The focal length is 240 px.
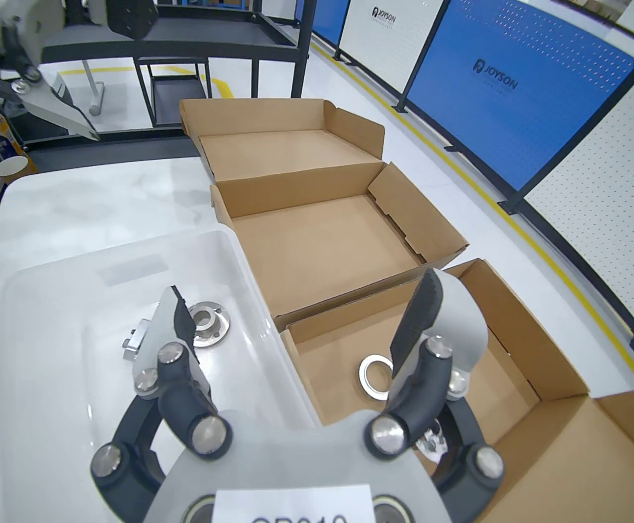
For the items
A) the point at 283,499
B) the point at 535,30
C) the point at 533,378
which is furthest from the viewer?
the point at 535,30

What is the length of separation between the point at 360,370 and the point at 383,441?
23.8 cm

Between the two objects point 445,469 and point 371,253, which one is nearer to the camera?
point 445,469

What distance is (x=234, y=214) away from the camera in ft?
1.22

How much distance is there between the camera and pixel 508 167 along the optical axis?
4.612 ft

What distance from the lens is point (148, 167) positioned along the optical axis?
0.40 metres

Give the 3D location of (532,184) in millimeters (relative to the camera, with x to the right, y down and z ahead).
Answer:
(1323, -455, 1324)

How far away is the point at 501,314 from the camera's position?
0.32 metres

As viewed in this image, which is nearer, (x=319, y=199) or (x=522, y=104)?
(x=319, y=199)

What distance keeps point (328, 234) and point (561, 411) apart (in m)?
0.37

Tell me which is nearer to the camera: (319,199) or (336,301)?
(336,301)

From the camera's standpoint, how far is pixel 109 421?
0.21 m

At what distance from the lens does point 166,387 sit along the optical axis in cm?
7.0

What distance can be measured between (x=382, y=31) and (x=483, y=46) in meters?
0.94

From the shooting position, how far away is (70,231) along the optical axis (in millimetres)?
309

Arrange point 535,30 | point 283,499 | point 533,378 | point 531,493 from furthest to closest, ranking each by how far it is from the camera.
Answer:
point 535,30 → point 533,378 → point 531,493 → point 283,499

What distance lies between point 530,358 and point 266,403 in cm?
33.9

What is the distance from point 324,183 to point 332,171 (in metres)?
0.02

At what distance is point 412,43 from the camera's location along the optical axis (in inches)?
65.94

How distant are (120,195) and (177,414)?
0.41 meters

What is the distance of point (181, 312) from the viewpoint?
3.97 inches

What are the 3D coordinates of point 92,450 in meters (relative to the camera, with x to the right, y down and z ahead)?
(-0.194, 0.168, 0.198)

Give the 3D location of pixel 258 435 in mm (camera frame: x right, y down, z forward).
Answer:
(-13, 42, 58)
